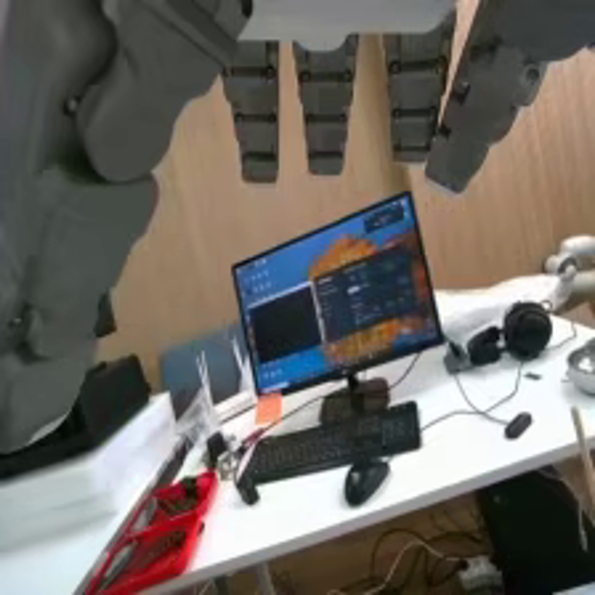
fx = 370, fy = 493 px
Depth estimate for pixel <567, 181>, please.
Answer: About 2410 millimetres
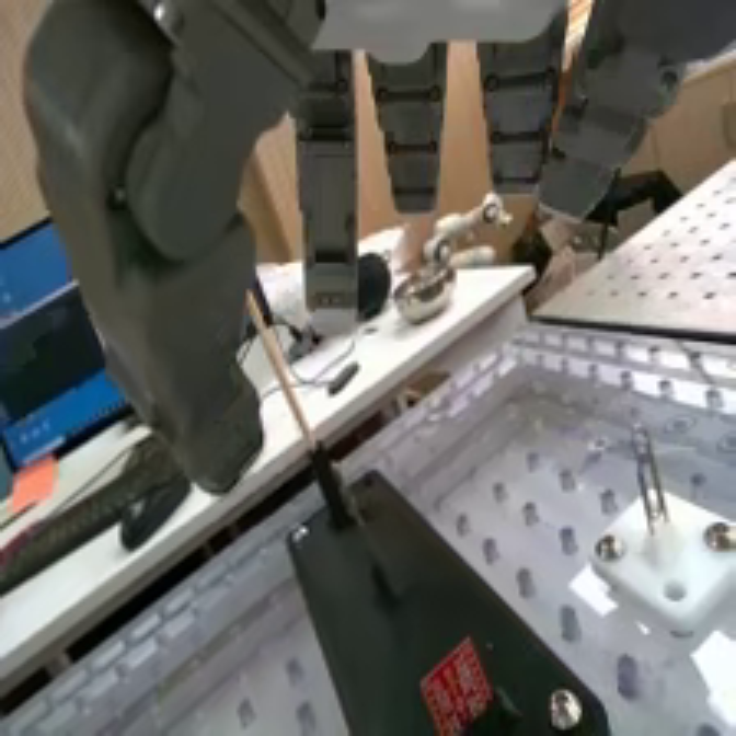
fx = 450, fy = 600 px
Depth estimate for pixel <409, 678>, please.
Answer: About 168 millimetres
